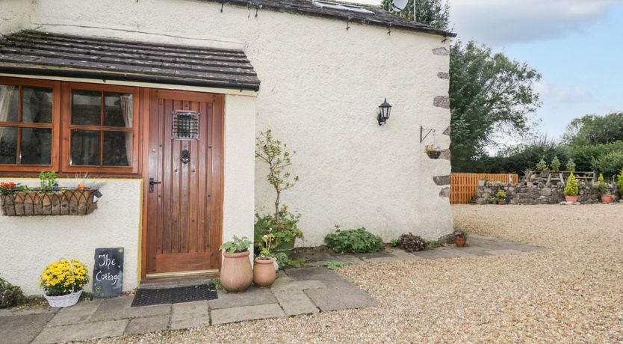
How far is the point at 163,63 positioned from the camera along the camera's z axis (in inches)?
173

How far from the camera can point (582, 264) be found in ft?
17.5

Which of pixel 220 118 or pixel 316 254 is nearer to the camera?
pixel 220 118

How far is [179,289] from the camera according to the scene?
4.03m

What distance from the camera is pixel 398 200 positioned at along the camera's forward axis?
654cm

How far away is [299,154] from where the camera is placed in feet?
19.7

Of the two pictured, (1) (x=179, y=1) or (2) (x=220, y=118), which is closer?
(2) (x=220, y=118)

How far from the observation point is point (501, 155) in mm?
21016

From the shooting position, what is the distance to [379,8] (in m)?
8.75

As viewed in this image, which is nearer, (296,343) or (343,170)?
(296,343)

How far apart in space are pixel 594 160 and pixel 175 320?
2550 cm

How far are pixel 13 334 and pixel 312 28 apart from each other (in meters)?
5.77

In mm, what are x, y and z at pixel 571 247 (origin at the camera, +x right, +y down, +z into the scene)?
(5110, 1474, 6633)

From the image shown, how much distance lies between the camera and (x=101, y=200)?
388cm

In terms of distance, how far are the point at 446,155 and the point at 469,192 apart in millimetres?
9808

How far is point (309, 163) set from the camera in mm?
6043

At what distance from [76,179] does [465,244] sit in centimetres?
657

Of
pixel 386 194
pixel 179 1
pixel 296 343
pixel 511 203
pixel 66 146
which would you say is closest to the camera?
pixel 296 343

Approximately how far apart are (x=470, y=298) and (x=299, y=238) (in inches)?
116

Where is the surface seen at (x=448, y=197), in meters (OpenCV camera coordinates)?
(2.75, 0.50, 6.78)

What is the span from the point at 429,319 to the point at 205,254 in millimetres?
2894

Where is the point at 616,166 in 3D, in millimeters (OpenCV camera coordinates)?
(17270, -317, 19125)

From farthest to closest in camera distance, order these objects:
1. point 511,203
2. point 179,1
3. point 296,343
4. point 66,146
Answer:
point 511,203 → point 179,1 → point 66,146 → point 296,343
